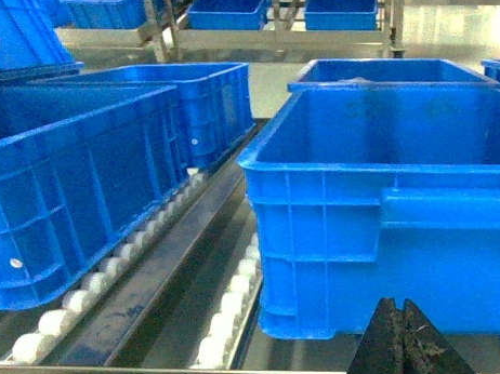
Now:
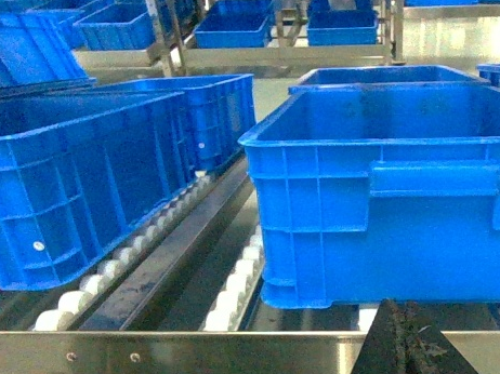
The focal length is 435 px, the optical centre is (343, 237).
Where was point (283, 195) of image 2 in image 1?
[285, 221]
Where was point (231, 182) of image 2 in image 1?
[225, 183]
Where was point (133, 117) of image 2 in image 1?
[121, 115]
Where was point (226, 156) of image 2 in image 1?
[220, 151]
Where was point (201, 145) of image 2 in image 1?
[195, 141]
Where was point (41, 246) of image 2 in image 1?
[19, 264]
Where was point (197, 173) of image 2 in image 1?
[189, 171]
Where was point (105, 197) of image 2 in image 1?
[90, 205]
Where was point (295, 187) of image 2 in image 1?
[299, 213]
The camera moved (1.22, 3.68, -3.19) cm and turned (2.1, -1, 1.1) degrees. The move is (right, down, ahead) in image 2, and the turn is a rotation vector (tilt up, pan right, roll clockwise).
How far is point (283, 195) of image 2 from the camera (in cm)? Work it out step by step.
In image 1: (285, 221)
Lens distortion: small
Corrected for the turn = (285, 221) rotated by (-2.1, 1, -1.1) degrees = (293, 238)
Shift in y = 238 - 195 = 43 px
Pixels from centre = 238 - 237 = 1 px
Depth = (focal length * move down - pixels from centre * move ahead) / shift = (435 * 3.68 - 1 * (-3.19)) / 43 = (1600.8 - (-3.19)) / 43 = 1603.99 / 43 = 37.3 cm
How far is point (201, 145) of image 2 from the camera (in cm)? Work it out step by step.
In image 1: (195, 141)
Lens distortion: small
Corrected for the turn = (195, 141) rotated by (-2.1, 1, -1.1) degrees = (203, 161)
Shift in y = 161 - 145 = 16 px
Pixels from centre = 161 - 237 = -76 px
Depth = (focal length * move down - pixels from centre * move ahead) / shift = (435 * 3.68 - (-76) * (-3.19)) / 16 = (1600.8 - 242.44) / 16 = 1358.36 / 16 = 84.9 cm
